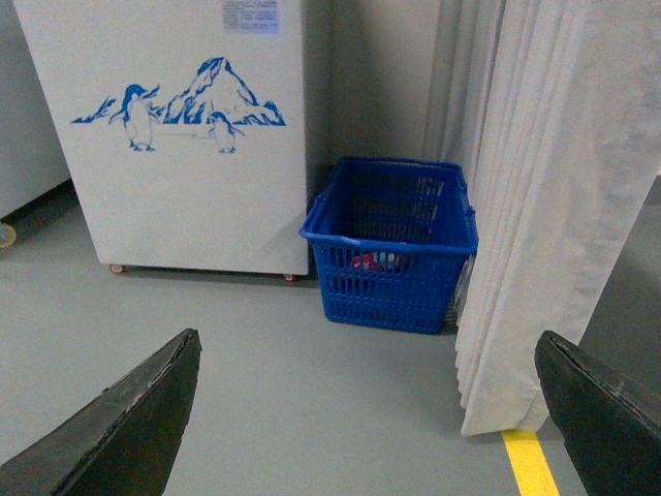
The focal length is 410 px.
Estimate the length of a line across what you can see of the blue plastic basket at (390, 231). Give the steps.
Real span ≈ 29.9 cm
Edges: (303, 237), (475, 251)
Span in the image = √((475 - 303)² + (251 - 237)²) = 173 px
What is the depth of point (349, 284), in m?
0.832
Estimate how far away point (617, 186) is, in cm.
42.0
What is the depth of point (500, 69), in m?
0.588
